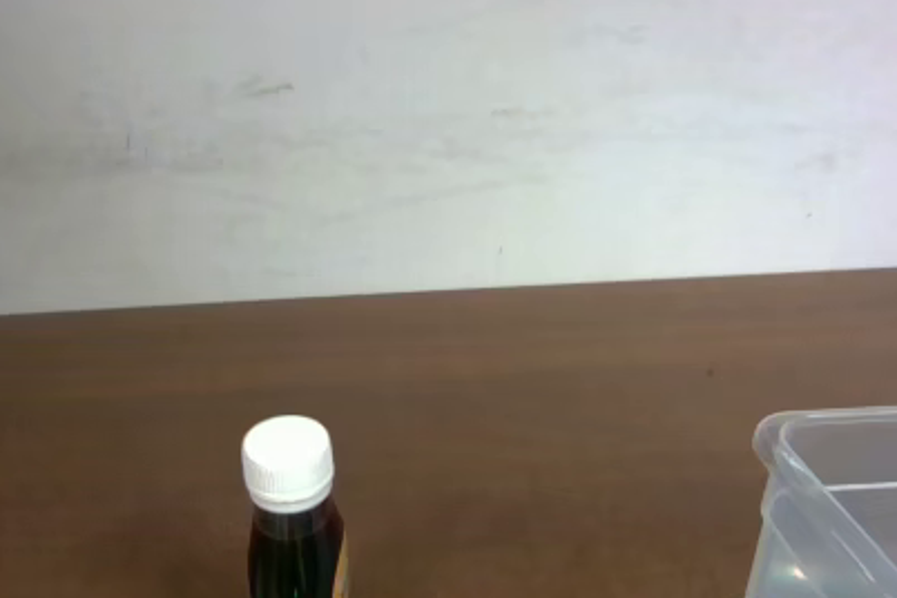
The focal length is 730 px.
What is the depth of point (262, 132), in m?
0.551
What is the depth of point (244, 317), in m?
0.590
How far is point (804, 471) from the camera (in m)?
0.234
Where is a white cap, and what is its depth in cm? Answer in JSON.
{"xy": [288, 463], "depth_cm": 23.7}
